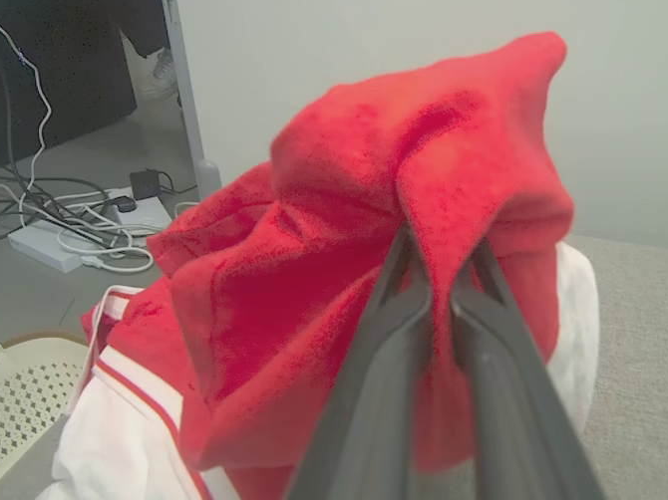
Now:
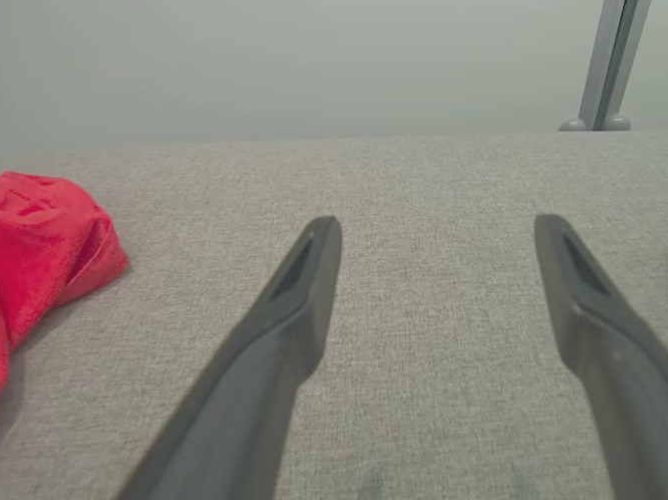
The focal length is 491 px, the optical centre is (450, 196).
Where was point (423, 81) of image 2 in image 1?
[657, 189]
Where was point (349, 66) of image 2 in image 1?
[592, 167]
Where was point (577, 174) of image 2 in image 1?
out of view
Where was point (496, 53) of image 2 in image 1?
out of view
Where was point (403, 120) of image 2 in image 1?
[629, 220]
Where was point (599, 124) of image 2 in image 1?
out of view
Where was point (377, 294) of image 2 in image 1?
out of view
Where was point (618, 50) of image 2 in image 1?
out of view
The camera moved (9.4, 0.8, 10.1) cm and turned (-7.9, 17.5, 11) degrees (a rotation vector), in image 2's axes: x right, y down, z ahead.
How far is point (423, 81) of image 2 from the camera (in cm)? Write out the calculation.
Match in image 1: (657, 189)
Lens distortion: small
With the camera's turn undone = (657, 189) rotated by (7.9, -17.5, -11) degrees = (488, 100)
Parallax in x = 488 - 423 = 65 px
Pixels from centre = 488 - 450 = 38 px
Depth = (focal length * move right - pixels from centre * move ahead) / parallax = (491 * 9.4 - 38 * 10.1) / 65 = (4615.4 - 383.8) / 65 = 4231.6 / 65 = 65.1 cm
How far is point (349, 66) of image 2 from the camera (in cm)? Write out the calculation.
Match in image 1: (592, 167)
Lens distortion: small
With the camera's turn undone = (592, 167) rotated by (7.9, -17.5, -11) degrees = (426, 88)
Parallax in x = 426 - 349 = 77 px
Pixels from centre = 426 - 450 = -24 px
Depth = (focal length * move right - pixels from centre * move ahead) / parallax = (491 * 9.4 - (-24) * 10.1) / 77 = (4615.4 - (-242.4)) / 77 = 4857.8 / 77 = 63.1 cm
